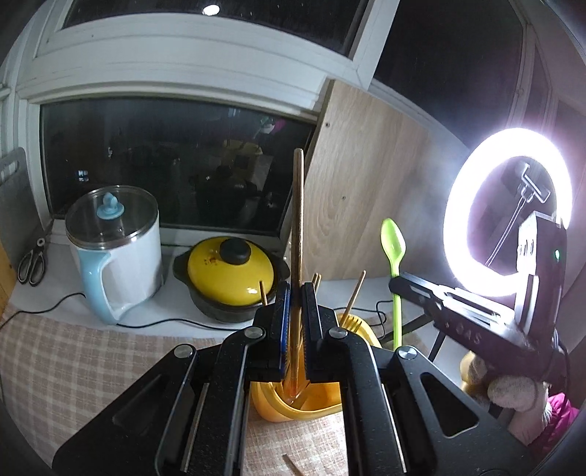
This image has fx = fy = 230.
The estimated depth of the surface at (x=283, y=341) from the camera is 7.5cm.
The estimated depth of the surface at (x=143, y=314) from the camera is 29.5cm.
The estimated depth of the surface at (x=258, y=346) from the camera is 7.4cm.
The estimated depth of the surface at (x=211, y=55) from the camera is 24.1cm.
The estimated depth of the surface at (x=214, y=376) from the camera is 5.4cm.
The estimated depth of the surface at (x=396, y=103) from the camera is 42.1cm.
